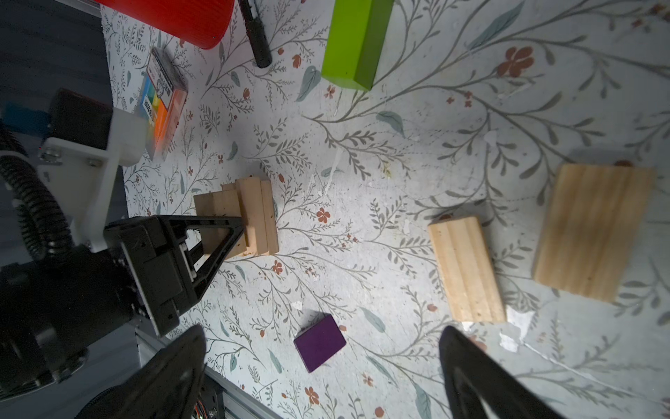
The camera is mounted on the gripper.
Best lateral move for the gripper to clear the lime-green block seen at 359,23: left.
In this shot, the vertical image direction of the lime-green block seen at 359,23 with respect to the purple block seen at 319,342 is up.
